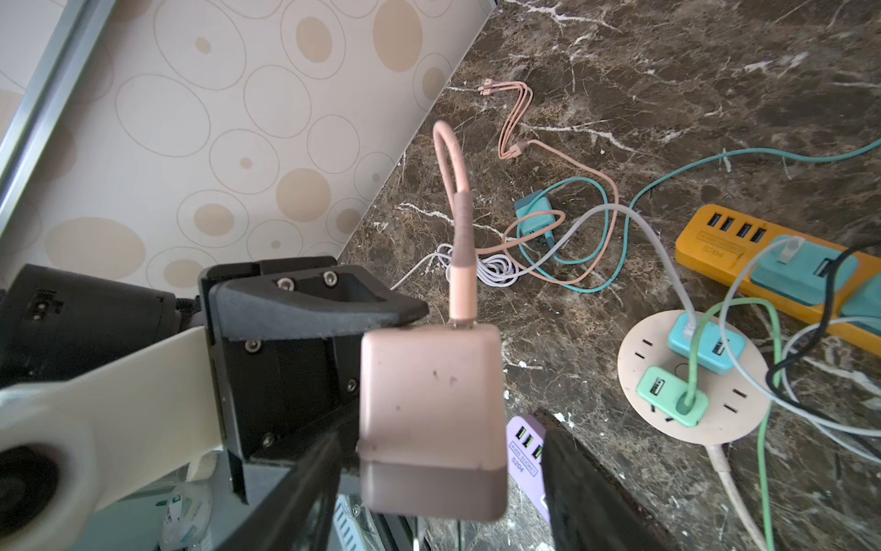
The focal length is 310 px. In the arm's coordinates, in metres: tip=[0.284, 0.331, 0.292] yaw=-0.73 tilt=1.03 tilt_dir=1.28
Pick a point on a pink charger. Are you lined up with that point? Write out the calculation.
Pink charger: at (432, 454)
Spot straight below the gripper: (437, 448)
Offset right in the image ≈ 0.009 m
Offset up in the image ≈ 0.000 m
Image right, in the arm's axes = (cos(yaw), sin(yaw)) = (cos(-0.73), sin(-0.73)) = (0.745, -0.667)
Image up, in the arm's axes = (-sin(yaw), cos(yaw)) = (0.667, 0.745)
Move = offset right · image right + offset up · image up = 0.009 · (0.745, -0.667) + 0.000 · (0.667, 0.745) = (0.007, -0.006) m
New position = tip + move = (0.284, 0.331) + (0.007, -0.006) = (0.291, 0.325) m
Length of the move = √(0.007² + (-0.006)²) = 0.009 m
Lined up (within 0.02 m)? 0.009 < 0.02, so yes
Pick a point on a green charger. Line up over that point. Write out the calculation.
Green charger: at (662, 389)
Spot straight below the gripper: (437, 448)
Offset right in the image ≈ 0.059 m
Offset up in the image ≈ 0.026 m
Image right, in the arm's axes = (cos(yaw), sin(yaw)) = (cos(-0.73), sin(-0.73)) = (0.745, -0.667)
Image up, in the arm's axes = (-sin(yaw), cos(yaw)) = (0.667, 0.745)
Move = offset right · image right + offset up · image up = 0.059 · (0.745, -0.667) + 0.026 · (0.667, 0.745) = (0.061, -0.020) m
New position = tip + move = (0.284, 0.331) + (0.061, -0.020) = (0.345, 0.311) m
Length of the move = √(0.061² + (-0.020)²) = 0.064 m
Lined up before moving (within 0.02 m)? 0.064 ≥ 0.02, so no
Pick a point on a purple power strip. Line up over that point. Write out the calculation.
Purple power strip: at (524, 431)
Spot straight below the gripper: (437, 448)
Offset right in the image ≈ -0.068 m (measured parallel to the ground, though from here the point appears right of the landing spot)
Offset up in the image ≈ -0.003 m
Image right, in the arm's axes = (cos(yaw), sin(yaw)) = (cos(-0.73), sin(-0.73)) = (0.745, -0.667)
Image up, in the arm's axes = (-sin(yaw), cos(yaw)) = (0.667, 0.745)
Move = offset right · image right + offset up · image up = -0.068 · (0.745, -0.667) + (-0.003) · (0.667, 0.745) = (-0.053, 0.043) m
New position = tip + move = (0.284, 0.331) + (-0.053, 0.043) = (0.231, 0.374) m
Length of the move = √((-0.053)² + 0.043²) = 0.068 m
Lined up before moving (within 0.02 m)? 0.068 ≥ 0.02, so no
